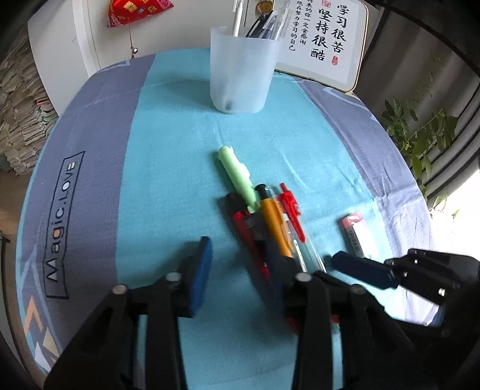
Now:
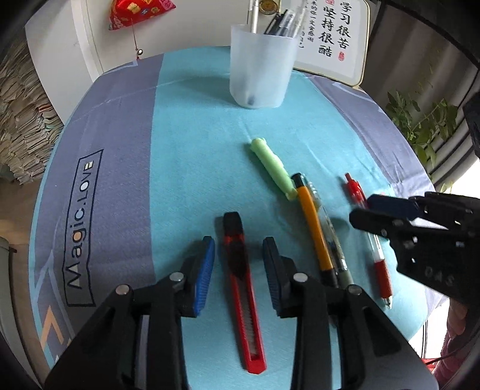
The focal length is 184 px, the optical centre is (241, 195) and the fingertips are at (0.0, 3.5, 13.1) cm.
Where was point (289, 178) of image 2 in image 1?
[253, 190]
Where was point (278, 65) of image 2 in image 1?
[258, 69]
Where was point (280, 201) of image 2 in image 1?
[243, 213]
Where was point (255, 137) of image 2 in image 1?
[224, 145]
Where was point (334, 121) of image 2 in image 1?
[319, 129]
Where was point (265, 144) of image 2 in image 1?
[231, 152]
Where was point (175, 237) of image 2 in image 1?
[139, 242]
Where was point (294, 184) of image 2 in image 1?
[258, 196]
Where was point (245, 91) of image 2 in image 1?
[223, 95]
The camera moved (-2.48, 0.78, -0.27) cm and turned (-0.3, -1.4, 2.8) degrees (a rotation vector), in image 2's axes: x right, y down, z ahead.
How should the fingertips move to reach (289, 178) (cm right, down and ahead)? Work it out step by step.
Same point in image 1: (253, 190)
Lens distortion: small
Without the rotation = (253, 190) rotated by (0.3, 1.4, -2.8) degrees = (257, 188)
Parallax in x = 257 - 289 = -32 px
Pixels from centre = 257 - 241 = 16 px
Depth = (focal length * move right - pixels from centre * move ahead) / parallax = (184 * (-2.48) - 16 * (-0.27)) / (-32) = (-456.32 - (-4.32)) / (-32) = -452 / (-32) = 14.1 cm
Right of the camera = (x - centre x) * depth / focal length = (289 - 241) * 14.1 / 184 = 3.7 cm
Down from the camera = (y - centre y) * depth / focal length = (178 - 195) * 14.1 / 184 = -1.3 cm
From the fingertips = (right, down, depth) - fingertips = (3.7, -1.3, 14.1) - (0.0, 3.5, 13.1) = (3.7, -4.8, 1.0) cm
Between the fingers? no
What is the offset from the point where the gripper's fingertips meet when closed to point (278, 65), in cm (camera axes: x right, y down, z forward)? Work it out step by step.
Same point in image 1: (258, 69)
Lens distortion: too large to triangulate
Depth: about 15.1 cm
Right of the camera: about 3.8 cm
Down from the camera: about -13.3 cm
From the fingertips = (right, down, depth) - fingertips = (3.8, -13.3, 15.1) - (0.0, 3.5, 13.1) = (3.8, -16.8, 2.0) cm
Between the fingers? no
